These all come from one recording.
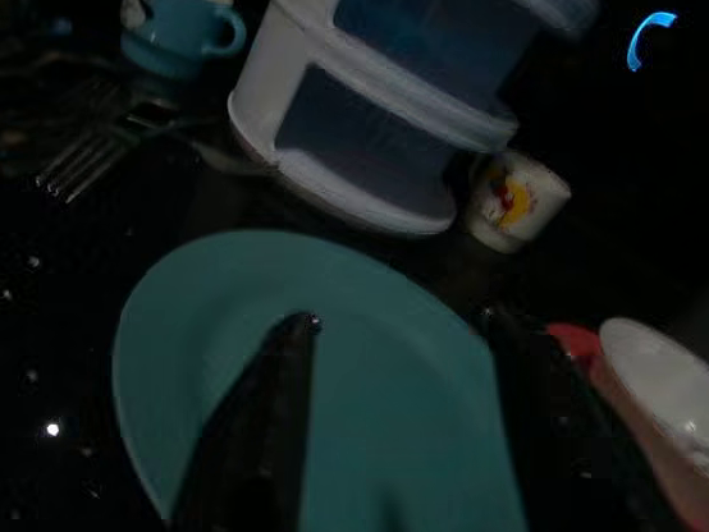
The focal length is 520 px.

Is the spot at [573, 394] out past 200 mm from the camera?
nope
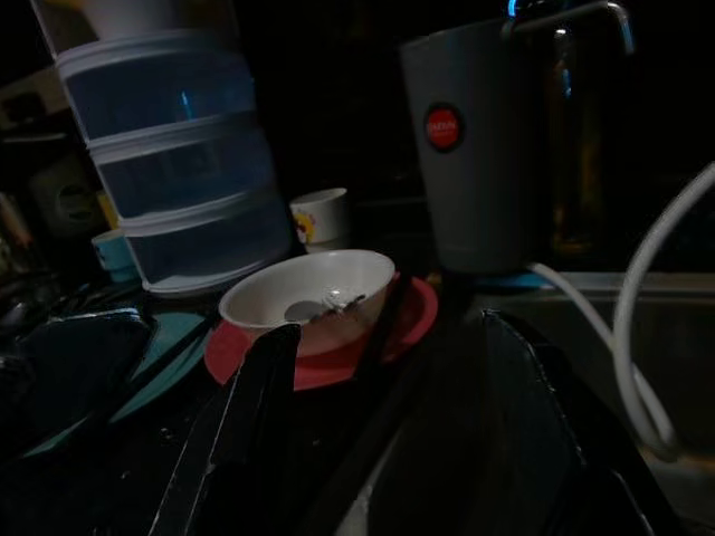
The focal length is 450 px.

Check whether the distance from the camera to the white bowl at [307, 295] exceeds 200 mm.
yep
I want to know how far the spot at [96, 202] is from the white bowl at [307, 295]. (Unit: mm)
approximately 536 mm
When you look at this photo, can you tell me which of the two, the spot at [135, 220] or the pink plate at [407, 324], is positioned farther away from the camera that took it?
the spot at [135, 220]
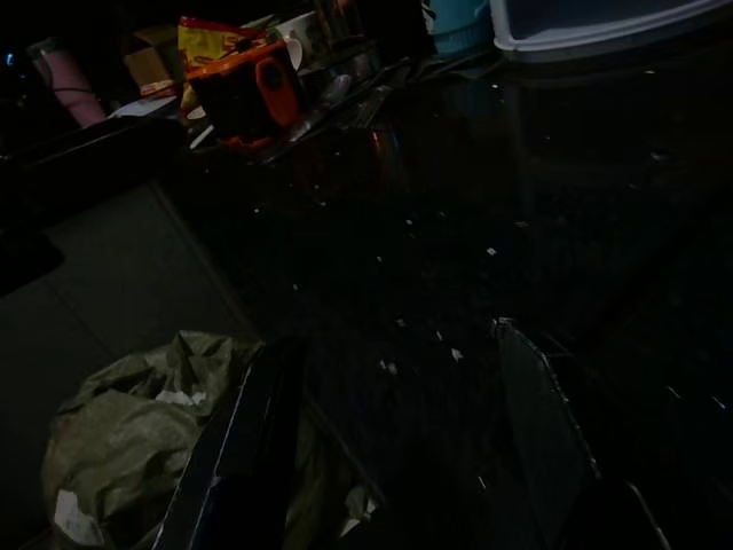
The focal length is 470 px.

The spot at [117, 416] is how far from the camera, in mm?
approximately 765 mm
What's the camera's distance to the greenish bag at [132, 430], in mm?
approximately 742 mm
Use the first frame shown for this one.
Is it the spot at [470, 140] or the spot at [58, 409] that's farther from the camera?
the spot at [470, 140]
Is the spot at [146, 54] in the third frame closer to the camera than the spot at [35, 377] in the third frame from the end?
nope
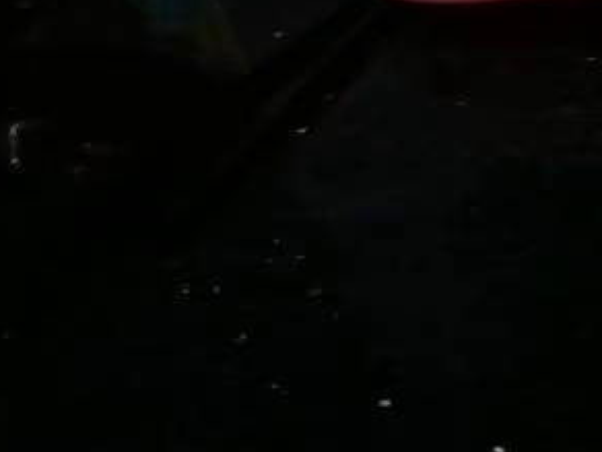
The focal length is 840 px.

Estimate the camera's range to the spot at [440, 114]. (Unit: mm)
approximately 220 mm
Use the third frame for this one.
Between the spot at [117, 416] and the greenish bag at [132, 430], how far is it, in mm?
approximately 45 mm
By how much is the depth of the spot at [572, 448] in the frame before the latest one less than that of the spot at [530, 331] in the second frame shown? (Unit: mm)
29 mm
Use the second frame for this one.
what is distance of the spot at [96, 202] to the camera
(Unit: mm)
approximately 773 mm
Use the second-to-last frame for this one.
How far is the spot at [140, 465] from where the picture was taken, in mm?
approximately 710 mm
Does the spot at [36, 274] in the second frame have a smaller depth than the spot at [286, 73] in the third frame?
nope
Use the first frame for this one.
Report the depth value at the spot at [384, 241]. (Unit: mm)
approximately 414 mm
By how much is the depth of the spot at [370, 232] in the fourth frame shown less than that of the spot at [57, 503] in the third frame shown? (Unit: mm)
539 mm
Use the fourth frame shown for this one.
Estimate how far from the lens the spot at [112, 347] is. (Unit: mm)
approximately 191 mm
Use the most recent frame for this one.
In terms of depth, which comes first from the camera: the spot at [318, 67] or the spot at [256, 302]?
the spot at [256, 302]
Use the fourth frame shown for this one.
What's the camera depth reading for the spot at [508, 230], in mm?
approximately 168 mm
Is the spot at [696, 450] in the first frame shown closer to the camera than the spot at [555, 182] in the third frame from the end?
yep
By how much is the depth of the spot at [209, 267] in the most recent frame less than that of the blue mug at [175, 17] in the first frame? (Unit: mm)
204 mm
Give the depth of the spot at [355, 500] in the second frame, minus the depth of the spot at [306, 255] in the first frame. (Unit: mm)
-49 mm
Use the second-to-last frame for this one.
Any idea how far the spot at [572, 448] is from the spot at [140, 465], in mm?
approximately 796 mm
